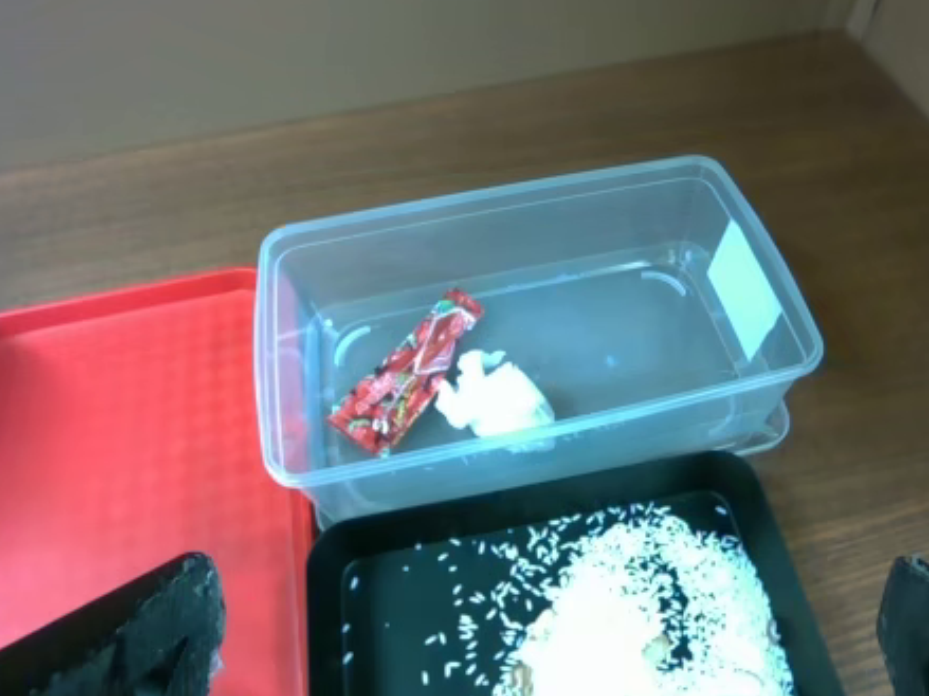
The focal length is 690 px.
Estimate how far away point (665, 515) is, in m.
0.436
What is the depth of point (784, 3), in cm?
70.5
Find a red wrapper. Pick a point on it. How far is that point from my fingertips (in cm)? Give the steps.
Where the fingertips would meet: pixel (548, 588), depth ≈ 9.5 cm
Red wrapper: pixel (384, 403), depth ≈ 46.1 cm
Ahead = object depth - fingertip depth = 46.1 - 9.5 = 36.6 cm
Right of the fingertips ≈ -11.1 cm
Down from the fingertips ≈ 1.0 cm
Distance = sqrt(ahead^2 + right^2 + down^2) = sqrt(36.6^2 + (-11.1)^2 + 1.0^2) = 38.3 cm
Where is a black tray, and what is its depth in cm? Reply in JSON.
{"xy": [375, 620], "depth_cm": 39.9}
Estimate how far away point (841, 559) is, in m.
0.422
